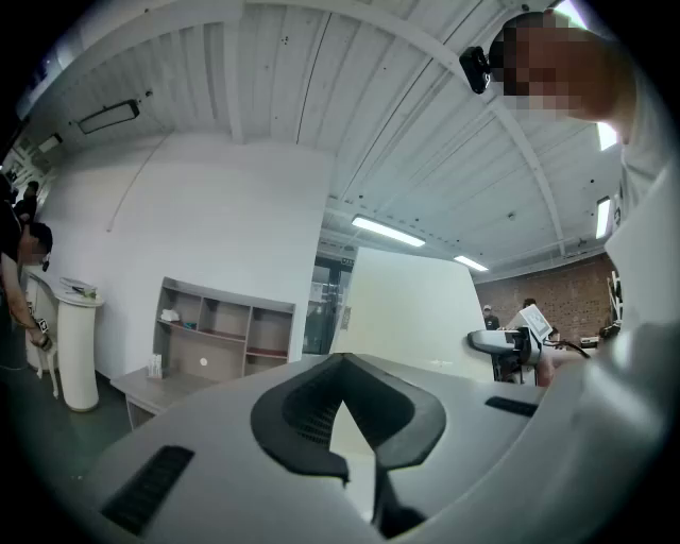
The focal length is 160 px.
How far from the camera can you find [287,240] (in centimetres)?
117.8

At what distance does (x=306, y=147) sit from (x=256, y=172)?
0.641 m

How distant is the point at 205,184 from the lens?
3.389ft

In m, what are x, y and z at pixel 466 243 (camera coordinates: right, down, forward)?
(2.683, -0.576, 2.900)

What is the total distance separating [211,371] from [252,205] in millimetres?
1260

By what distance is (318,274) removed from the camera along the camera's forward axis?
3680mm

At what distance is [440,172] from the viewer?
5.041ft

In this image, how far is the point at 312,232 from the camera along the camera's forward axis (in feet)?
4.144

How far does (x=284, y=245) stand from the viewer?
116.1 centimetres

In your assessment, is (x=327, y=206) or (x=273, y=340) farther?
(x=327, y=206)

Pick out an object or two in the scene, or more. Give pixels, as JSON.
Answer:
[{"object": "panel", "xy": [410, 308]}]

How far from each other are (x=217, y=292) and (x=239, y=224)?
52.6cm

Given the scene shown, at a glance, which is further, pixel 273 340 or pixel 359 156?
pixel 359 156

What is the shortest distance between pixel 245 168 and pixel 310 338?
3359 mm

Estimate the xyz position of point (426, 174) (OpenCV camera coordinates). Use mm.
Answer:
(1018, -1149, 1621)

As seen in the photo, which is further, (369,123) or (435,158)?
(435,158)

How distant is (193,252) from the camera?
3.023ft

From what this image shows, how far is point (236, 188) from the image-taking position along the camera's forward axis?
1121mm
